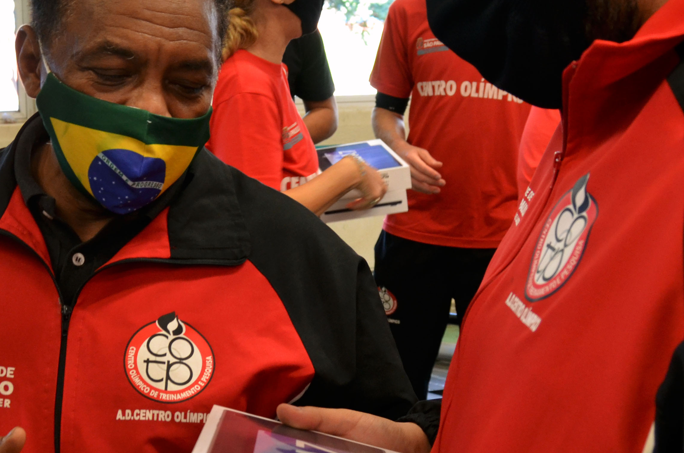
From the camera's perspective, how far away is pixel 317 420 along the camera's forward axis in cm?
114

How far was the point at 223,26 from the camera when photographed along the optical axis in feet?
4.82

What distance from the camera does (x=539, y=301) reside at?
2.90ft

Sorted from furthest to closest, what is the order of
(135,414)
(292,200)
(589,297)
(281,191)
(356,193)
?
1. (356,193)
2. (281,191)
3. (292,200)
4. (135,414)
5. (589,297)

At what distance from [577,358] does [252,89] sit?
175 centimetres

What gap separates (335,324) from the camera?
1320mm

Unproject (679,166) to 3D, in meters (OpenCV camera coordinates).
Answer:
(0.28, -0.05, 0.75)

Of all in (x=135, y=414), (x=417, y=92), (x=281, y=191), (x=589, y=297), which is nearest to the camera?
(x=589, y=297)

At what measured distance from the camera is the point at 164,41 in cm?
129

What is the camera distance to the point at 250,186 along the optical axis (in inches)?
55.4

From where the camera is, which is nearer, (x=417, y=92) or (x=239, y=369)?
(x=239, y=369)

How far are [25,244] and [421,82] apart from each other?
7.70 feet

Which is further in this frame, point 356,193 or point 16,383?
point 356,193

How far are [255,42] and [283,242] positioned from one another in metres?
1.41

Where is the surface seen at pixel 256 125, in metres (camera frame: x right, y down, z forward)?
(-0.23, -0.27, 2.38)

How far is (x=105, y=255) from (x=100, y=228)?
8cm

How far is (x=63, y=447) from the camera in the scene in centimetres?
114

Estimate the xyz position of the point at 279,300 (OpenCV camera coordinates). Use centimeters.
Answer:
(-9, 11, 127)

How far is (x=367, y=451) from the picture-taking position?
40.7 inches

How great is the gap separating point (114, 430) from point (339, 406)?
35 cm

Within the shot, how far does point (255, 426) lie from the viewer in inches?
39.9

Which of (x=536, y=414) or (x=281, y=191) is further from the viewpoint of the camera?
(x=281, y=191)

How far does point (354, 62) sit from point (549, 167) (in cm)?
475
